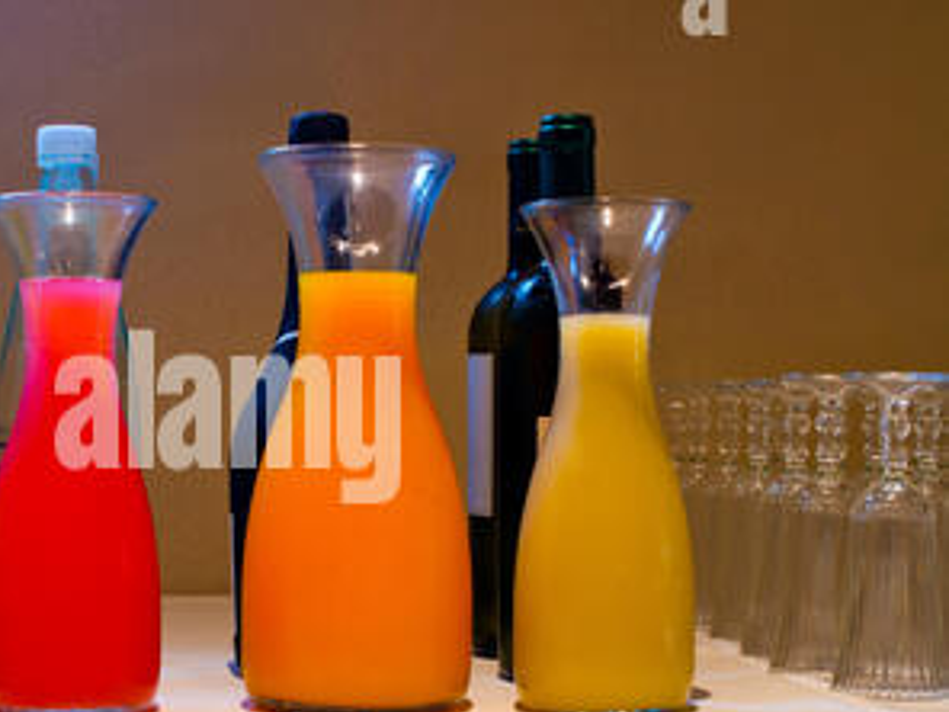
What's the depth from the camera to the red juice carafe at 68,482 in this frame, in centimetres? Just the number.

110.5

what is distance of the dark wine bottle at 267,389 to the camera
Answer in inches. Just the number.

54.3

